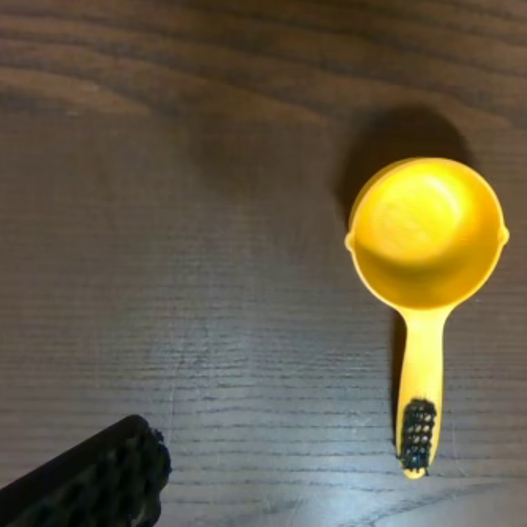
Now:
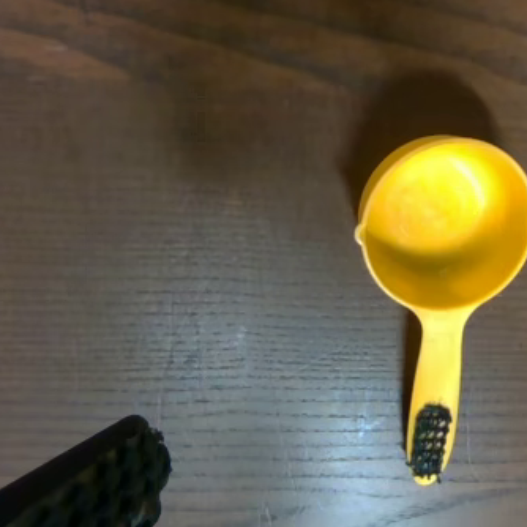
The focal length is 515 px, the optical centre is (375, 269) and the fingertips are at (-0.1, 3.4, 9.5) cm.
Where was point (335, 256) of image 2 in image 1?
[329, 265]
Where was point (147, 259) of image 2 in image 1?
[163, 269]
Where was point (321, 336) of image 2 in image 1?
[317, 339]
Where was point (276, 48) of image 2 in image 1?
[277, 86]
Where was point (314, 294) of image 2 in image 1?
[311, 300]
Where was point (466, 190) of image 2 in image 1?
[443, 205]
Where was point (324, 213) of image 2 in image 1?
[319, 228]
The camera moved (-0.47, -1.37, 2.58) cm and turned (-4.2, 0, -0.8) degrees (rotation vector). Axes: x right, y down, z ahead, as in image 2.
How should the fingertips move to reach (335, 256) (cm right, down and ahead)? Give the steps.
Same point in image 1: (329, 265)
Lens distortion: small
Corrected for the turn = (329, 265) rotated by (4.2, 0, 0.8) degrees = (329, 227)
Disparity in y = 227 - 256 = -29 px
Pixels from centre = 227 - 269 = -42 px
Depth = (focal length * move down - pixels from centre * move ahead) / disparity = (515 * (-1.37) - (-42) * 2.58) / (-29) = (-705.55 - (-108.36)) / (-29) = -597.19 / (-29) = 20.6 cm
Right of the camera = (x - centre x) * depth / focal length = (335 - 375) * 20.6 / 515 = -1.6 cm
Down from the camera = (y - centre y) * depth / focal length = (256 - 269) * 20.6 / 515 = -0.5 cm
Offset = (right, down, depth) - fingertips = (-1.6, -0.5, 20.6) - (-0.1, 3.4, 9.5) = (-1.5, -3.9, 11.1) cm
Would closing now pinch that exact spot? no
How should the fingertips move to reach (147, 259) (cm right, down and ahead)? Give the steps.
Same point in image 1: (163, 269)
Lens distortion: small
Corrected for the turn = (163, 269) rotated by (4.2, 0, 0.8) degrees = (163, 228)
Disparity in y = 228 - 259 = -31 px
Pixels from centre = 228 - 269 = -41 px
Depth = (focal length * move down - pixels from centre * move ahead) / disparity = (515 * (-1.37) - (-41) * 2.58) / (-31) = (-705.55 - (-105.78)) / (-31) = -599.77 / (-31) = 19.3 cm
Right of the camera = (x - centre x) * depth / focal length = (147 - 375) * 19.3 / 515 = -8.5 cm
Down from the camera = (y - centre y) * depth / focal length = (259 - 269) * 19.3 / 515 = -0.4 cm
Offset = (right, down, depth) - fingertips = (-8.5, -0.4, 19.3) - (-0.1, 3.4, 9.5) = (-8.4, -3.8, 9.8) cm
Would closing now pinch that exact spot? no
